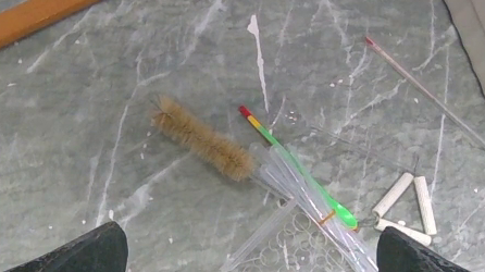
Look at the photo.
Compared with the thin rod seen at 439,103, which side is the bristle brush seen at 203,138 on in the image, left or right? left
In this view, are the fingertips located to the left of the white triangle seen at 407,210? Yes
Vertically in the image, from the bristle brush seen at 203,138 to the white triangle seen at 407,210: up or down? down
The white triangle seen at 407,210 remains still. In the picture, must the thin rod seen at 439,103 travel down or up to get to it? down
